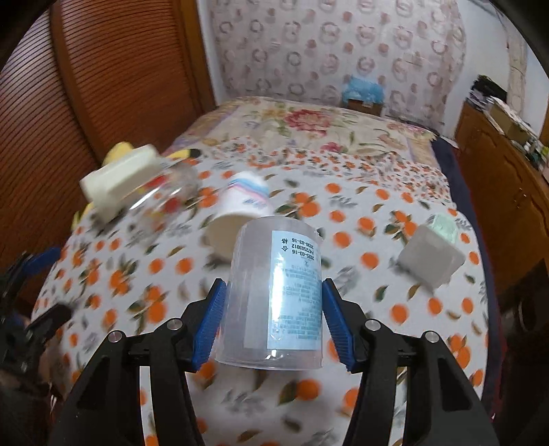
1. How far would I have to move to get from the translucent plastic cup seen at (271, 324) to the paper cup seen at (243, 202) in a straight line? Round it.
They're about 13 cm apart.
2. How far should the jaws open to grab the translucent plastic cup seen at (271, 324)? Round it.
5 cm wide.
